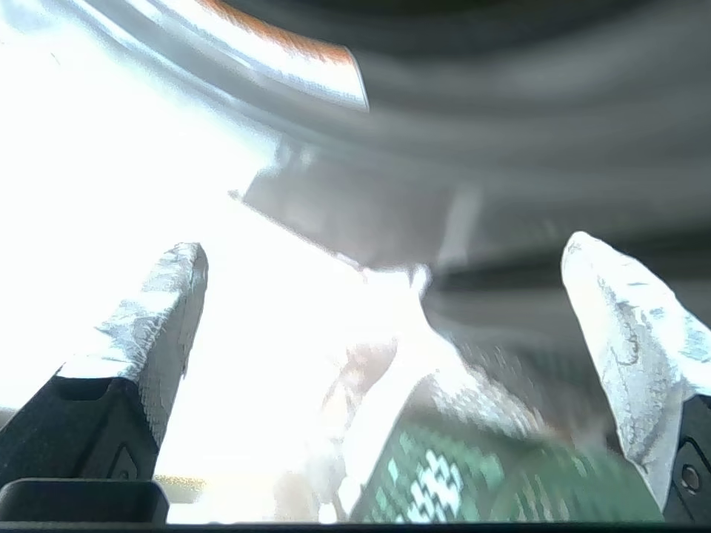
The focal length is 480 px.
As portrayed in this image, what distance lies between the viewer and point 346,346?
0.674 meters

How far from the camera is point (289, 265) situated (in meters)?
0.662

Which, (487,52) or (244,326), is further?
(244,326)

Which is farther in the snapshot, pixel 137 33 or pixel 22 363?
pixel 22 363

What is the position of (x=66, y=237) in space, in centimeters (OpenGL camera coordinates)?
(-35.8, 3.5, -58.3)

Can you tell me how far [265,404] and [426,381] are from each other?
0.766ft

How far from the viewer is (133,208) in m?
0.609

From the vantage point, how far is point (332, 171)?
41.9cm

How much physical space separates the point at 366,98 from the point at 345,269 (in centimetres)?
37.8

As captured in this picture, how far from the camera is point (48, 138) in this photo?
0.588 m

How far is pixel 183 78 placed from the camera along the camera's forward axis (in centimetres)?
37.4

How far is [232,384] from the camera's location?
2.049ft

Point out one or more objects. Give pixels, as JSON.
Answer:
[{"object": "dark green perforated laundry basket", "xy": [486, 474]}]

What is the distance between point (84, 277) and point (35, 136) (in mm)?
185

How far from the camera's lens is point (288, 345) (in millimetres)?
651

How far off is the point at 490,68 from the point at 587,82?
2.00 inches

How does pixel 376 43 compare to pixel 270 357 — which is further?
pixel 270 357

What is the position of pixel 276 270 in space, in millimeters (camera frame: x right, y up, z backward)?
(-109, -6, -656)
